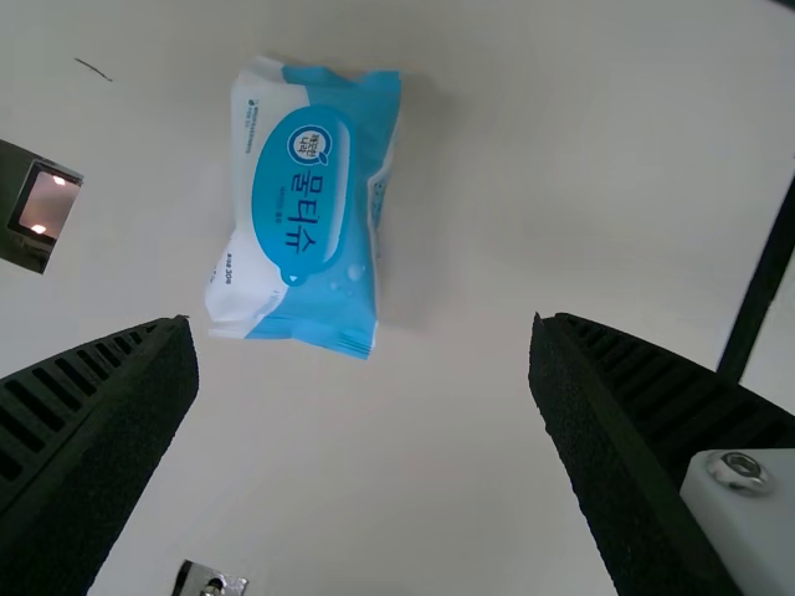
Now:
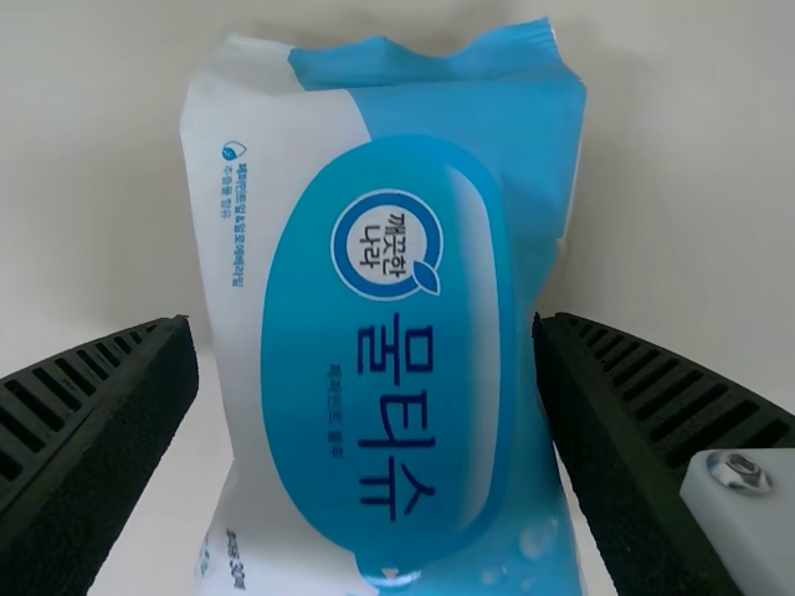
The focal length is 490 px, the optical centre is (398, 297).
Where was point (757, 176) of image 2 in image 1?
[505, 165]
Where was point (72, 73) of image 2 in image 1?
[165, 63]
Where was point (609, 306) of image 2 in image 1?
[424, 219]
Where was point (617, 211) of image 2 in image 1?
[433, 172]
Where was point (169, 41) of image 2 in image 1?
[217, 55]
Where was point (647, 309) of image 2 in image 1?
[444, 224]
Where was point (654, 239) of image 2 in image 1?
[450, 188]
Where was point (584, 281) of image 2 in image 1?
[412, 205]
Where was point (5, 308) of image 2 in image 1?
[108, 176]
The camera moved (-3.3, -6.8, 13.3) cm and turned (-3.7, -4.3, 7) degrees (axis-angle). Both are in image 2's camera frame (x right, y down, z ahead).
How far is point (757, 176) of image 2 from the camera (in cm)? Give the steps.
In image 1: (505, 165)
Lens distortion: small
Corrected for the turn = (505, 165) rotated by (3.7, 4.3, -7) degrees = (527, 113)
Shift in x = 527 - 757 = -230 px
Pixels from centre = 527 - 398 = 129 px
Depth = (focal length × move right - pixels from centre × move ahead) / shift = (490 × (-3.3) - 129 × 13.3) / (-230) = (-1617 - 1715.7) / (-230) = -3332.7 / (-230) = 14.5 cm
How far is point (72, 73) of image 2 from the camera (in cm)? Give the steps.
In image 1: (165, 63)
Lens distortion: small
Corrected for the turn = (165, 63) rotated by (3.7, 4.3, -7) degrees = (174, 60)
Shift in x = 174 - 72 = 102 px
Pixels from centre = 174 - 398 = -224 px
Depth = (focal length × move right - pixels from centre × move ahead) / shift = (490 × (-3.3) - (-224) × 13.3) / 102 = (-1617 - (-2979.2)) / 102 = 1362.2 / 102 = 13.4 cm
